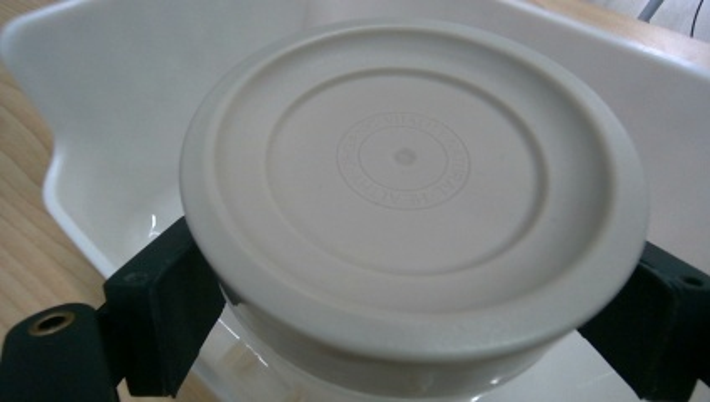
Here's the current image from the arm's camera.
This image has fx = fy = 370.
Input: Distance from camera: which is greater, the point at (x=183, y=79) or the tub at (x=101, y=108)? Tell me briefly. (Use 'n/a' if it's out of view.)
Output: Probably the point at (x=183, y=79).
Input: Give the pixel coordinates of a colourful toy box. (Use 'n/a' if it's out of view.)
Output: n/a
